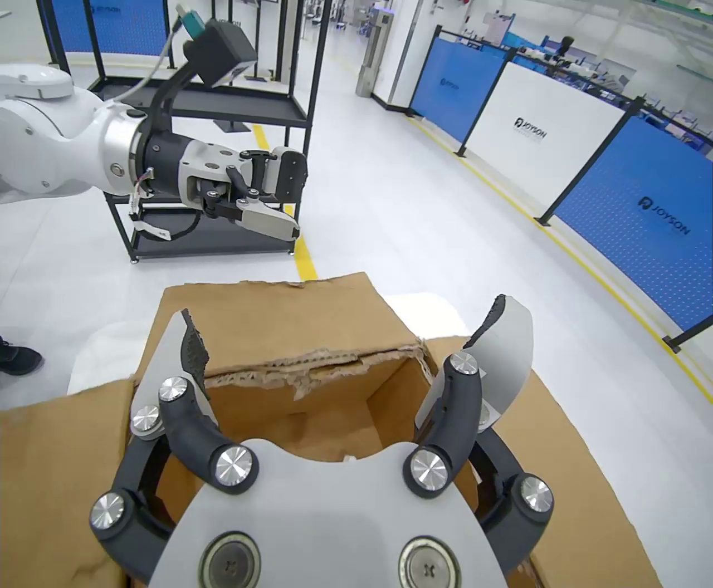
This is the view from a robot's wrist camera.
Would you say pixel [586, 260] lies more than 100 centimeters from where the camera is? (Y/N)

Y

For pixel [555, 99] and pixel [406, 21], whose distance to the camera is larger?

Pixel [406, 21] is further.

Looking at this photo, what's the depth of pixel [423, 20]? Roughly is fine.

I'd say 304 centimeters.

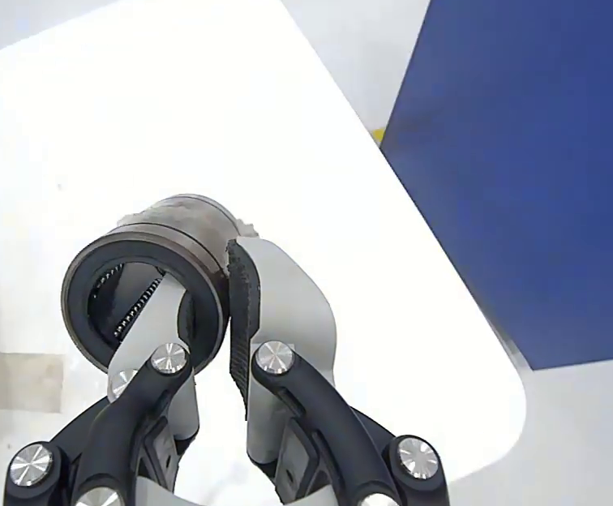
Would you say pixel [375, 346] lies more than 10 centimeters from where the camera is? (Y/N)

Y

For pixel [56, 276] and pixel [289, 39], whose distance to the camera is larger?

Pixel [289, 39] is further.

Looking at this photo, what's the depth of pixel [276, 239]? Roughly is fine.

I'd say 35 centimeters.

